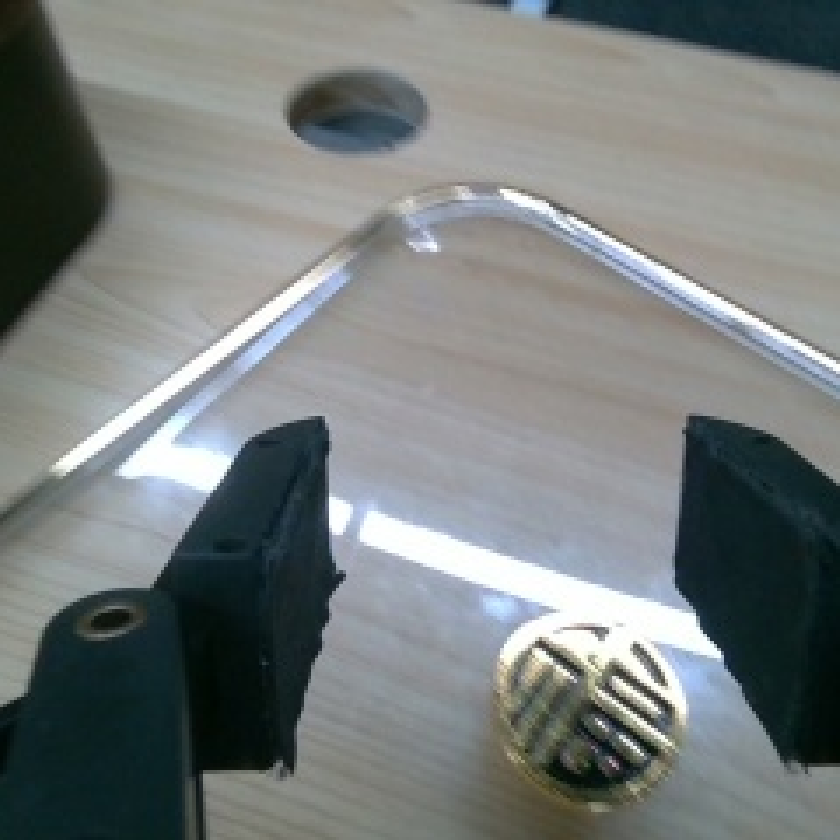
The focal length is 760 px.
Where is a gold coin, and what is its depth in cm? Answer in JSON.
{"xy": [593, 712], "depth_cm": 13.5}
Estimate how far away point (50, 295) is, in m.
0.22
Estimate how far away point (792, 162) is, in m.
0.26
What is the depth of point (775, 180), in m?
0.26
